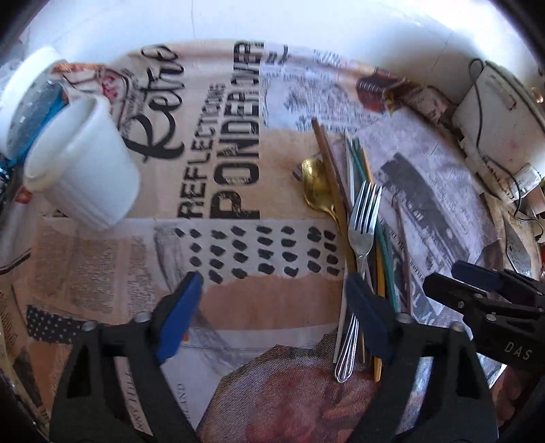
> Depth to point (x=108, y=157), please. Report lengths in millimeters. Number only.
111
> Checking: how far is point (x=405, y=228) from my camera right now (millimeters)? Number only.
179
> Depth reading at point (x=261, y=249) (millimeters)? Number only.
158
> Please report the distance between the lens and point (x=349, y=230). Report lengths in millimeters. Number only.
157
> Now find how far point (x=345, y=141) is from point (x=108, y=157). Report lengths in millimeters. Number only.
232
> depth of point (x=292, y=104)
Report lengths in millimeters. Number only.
238
